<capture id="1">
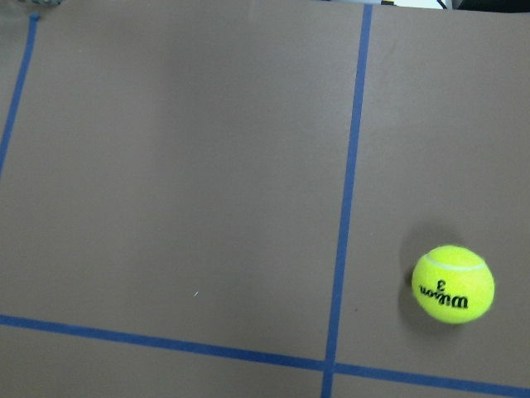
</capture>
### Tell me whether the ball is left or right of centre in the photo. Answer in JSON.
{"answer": "right"}

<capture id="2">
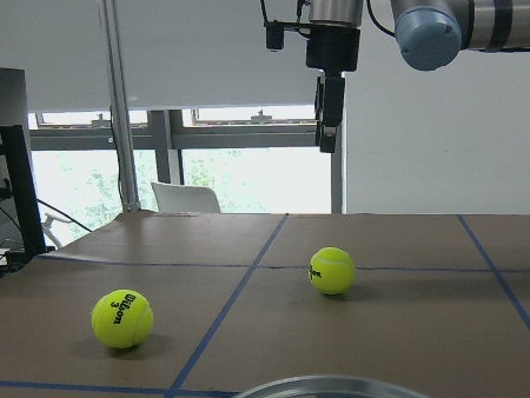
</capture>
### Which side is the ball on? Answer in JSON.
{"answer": "left"}

